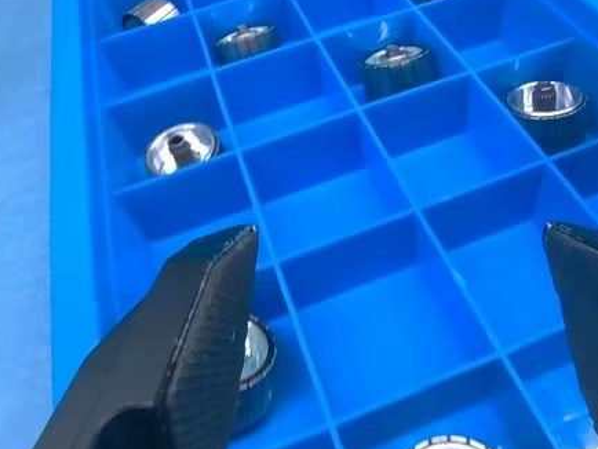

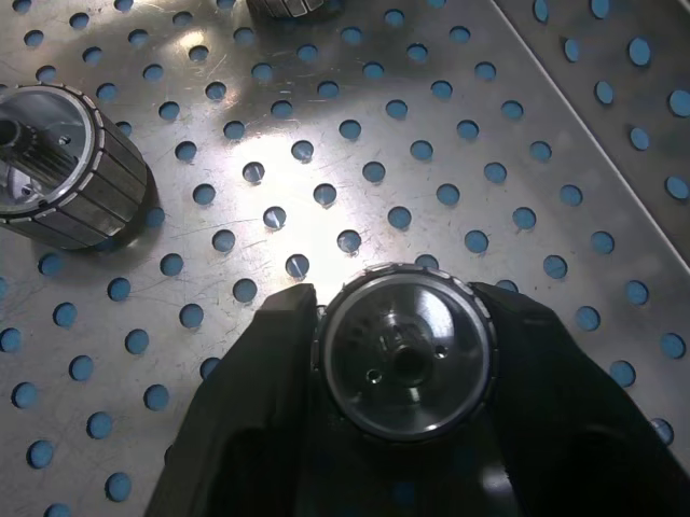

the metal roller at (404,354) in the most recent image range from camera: 3.5 inches
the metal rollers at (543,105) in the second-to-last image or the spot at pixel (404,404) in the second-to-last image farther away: the metal rollers at (543,105) in the second-to-last image
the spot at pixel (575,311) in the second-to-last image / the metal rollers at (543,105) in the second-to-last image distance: 6.0 inches
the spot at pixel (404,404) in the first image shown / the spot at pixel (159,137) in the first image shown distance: 6.1 inches
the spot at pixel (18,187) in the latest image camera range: 4.0 inches
